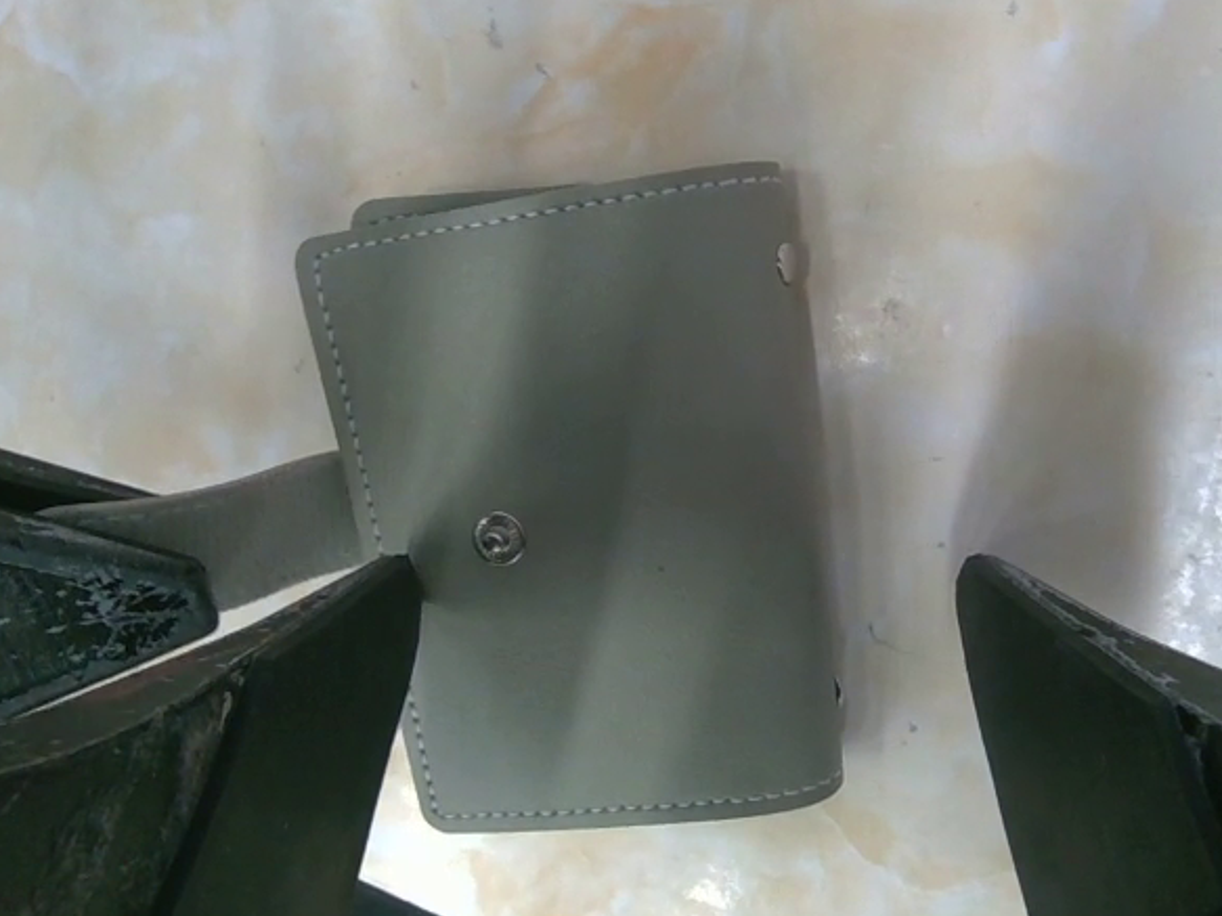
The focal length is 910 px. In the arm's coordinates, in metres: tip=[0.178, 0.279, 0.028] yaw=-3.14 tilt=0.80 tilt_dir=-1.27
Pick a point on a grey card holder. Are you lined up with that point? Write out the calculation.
Grey card holder: pixel (564, 351)
Spot straight below the gripper: (687, 575)
Gap right in the picture ~ -0.016 m
Gap up in the picture ~ 0.036 m
Picture right, in the arm's axes = (cos(yaw), sin(yaw)) = (cos(-3.14), sin(-3.14)) = (-1.000, -0.002)
Picture up, in the arm's axes = (-sin(yaw), cos(yaw)) = (0.002, -1.000)
Move = gap right * picture right + gap up * picture up = -0.016 * (-1.000, -0.002) + 0.036 * (0.002, -1.000) = (0.016, -0.036) m
Target = tip + move = (0.178, 0.279) + (0.016, -0.036) = (0.194, 0.243) m
Length of the move = sqrt(0.016**2 + (-0.036)**2) = 0.039 m
Lined up (within 0.02 m)? 0.039 >= 0.02, so no
